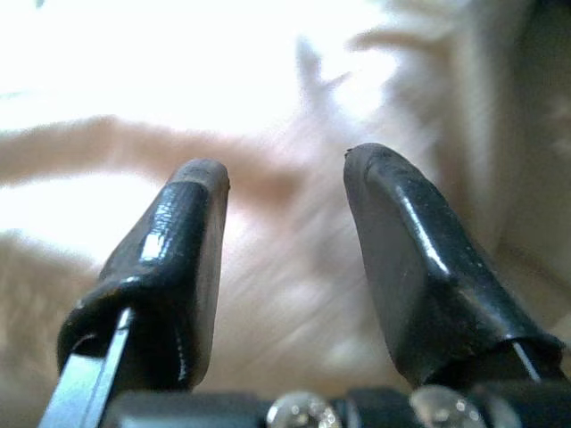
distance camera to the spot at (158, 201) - 7 centimetres
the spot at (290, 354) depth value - 14 centimetres
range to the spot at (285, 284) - 14 centimetres
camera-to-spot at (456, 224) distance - 6 centimetres
